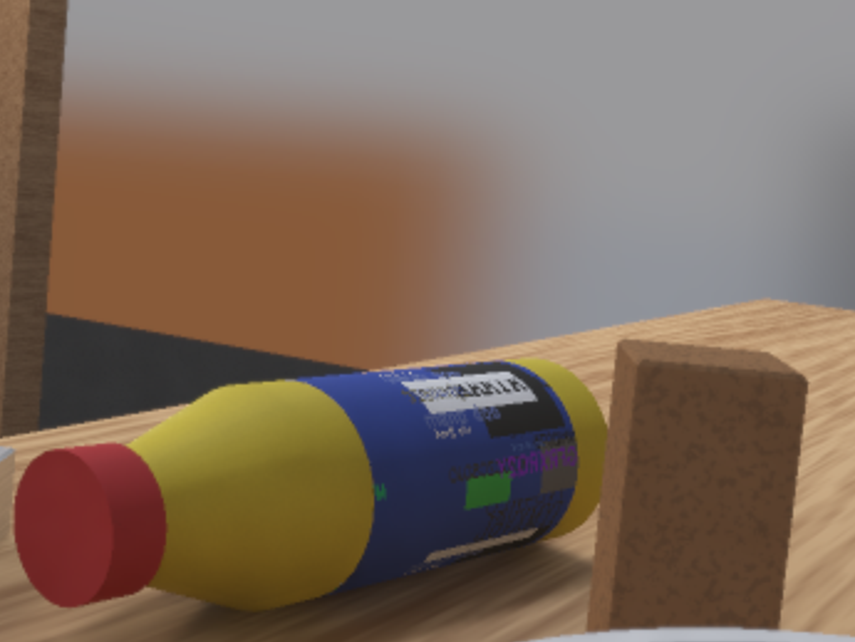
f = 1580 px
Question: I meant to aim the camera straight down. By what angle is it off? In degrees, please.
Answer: 83

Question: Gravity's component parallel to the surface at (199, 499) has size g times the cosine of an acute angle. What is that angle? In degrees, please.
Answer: 22

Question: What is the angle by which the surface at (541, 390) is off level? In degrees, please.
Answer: 35

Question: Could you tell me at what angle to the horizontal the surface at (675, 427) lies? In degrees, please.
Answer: 90

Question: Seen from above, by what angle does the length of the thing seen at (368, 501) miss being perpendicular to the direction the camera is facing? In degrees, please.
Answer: 50

